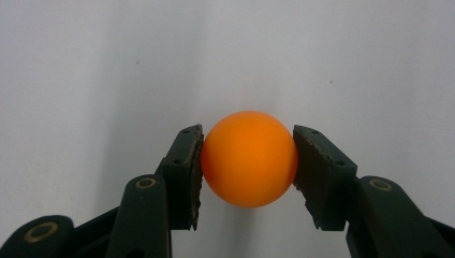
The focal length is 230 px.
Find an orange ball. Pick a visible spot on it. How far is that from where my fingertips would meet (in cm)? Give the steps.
Where the fingertips would meet: pixel (247, 144), depth ≈ 11.4 cm
Orange ball: pixel (248, 155), depth ≈ 7.5 cm
Ahead = object depth - fingertip depth = 7.5 - 11.4 = -3.9 cm
Right of the fingertips ≈ -0.3 cm
Down from the fingertips ≈ 0.1 cm
Total distance = √(ahead² + right² + down²) = √((-3.9)² + (-0.3)² + 0.1²) = 3.9 cm
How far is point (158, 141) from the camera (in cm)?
15.4
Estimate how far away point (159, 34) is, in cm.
15.7
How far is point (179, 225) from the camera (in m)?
0.07
